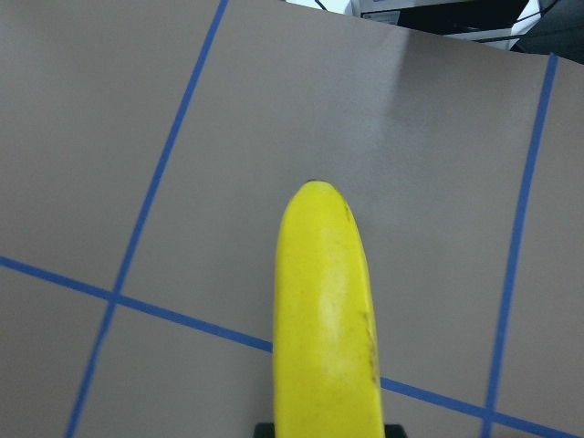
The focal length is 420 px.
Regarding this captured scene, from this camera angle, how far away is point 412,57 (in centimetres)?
50.0

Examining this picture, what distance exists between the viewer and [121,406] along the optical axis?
1.439 ft

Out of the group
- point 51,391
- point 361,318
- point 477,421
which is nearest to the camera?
point 361,318

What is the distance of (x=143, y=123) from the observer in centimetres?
50.8

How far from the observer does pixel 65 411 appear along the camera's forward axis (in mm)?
442

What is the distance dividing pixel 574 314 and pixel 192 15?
0.556 metres

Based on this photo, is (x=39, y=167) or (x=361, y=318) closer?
(x=361, y=318)

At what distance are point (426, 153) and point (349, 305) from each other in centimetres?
36.5

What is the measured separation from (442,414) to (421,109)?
328 millimetres

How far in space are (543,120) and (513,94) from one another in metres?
0.045

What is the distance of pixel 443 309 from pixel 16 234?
0.486 metres

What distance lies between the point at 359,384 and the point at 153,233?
0.388 m

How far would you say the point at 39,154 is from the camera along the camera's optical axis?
0.509 meters

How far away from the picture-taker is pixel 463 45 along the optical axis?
499mm

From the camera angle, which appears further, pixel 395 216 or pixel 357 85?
pixel 357 85

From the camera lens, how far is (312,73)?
1.659ft

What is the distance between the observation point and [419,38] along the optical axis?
50.5 cm

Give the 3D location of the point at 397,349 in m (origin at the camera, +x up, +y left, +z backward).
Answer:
(-0.136, -0.108, -0.431)

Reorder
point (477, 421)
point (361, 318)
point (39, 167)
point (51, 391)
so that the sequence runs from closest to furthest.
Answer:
point (361, 318), point (477, 421), point (51, 391), point (39, 167)

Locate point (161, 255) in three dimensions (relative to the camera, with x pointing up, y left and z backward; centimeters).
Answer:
(-4.3, 14.7, -47.1)

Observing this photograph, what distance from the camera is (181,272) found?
1.526 feet

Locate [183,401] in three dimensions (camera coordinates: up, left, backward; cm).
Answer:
(-19.1, 11.2, -43.5)
